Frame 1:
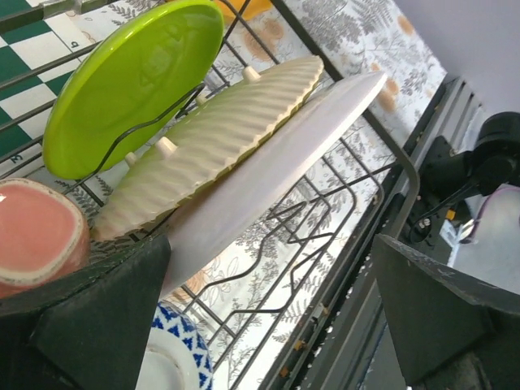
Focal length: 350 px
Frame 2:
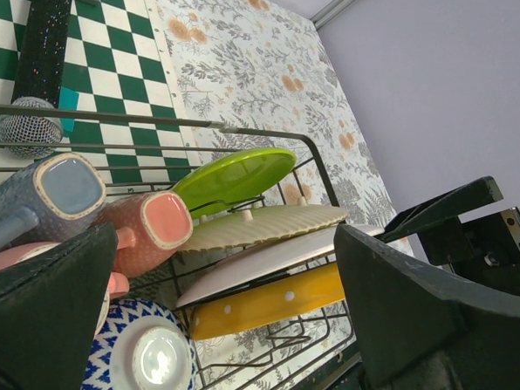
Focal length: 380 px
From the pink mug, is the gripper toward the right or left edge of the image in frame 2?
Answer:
Right.
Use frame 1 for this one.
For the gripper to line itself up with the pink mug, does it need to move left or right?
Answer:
Left.
